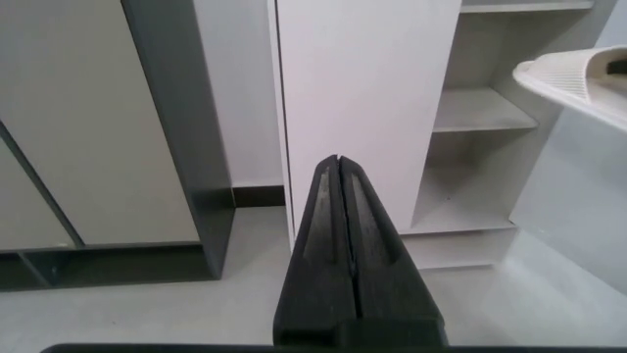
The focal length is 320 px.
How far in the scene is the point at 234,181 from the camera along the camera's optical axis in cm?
95.1

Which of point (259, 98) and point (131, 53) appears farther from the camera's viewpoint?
point (259, 98)

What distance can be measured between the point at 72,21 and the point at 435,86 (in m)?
0.534

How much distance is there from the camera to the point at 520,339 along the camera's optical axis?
669mm

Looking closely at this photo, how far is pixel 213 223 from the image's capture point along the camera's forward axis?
761mm

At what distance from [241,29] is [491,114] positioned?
1.840ft

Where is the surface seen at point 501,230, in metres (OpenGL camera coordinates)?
(0.442, -0.116, -0.747)

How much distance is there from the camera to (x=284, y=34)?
45.6 centimetres

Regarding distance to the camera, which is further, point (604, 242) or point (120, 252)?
point (120, 252)

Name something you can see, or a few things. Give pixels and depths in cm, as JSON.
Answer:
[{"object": "dark skirting strip", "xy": [257, 196], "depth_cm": 98.3}]

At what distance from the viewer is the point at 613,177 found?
52.5cm

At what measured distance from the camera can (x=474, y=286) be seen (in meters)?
0.771

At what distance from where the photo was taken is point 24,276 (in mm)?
774

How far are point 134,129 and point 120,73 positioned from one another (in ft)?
0.314

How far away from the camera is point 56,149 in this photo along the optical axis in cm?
54.6

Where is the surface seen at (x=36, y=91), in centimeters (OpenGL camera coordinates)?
(-42.0, 13.7, -48.5)

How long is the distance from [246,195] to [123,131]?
0.475 m
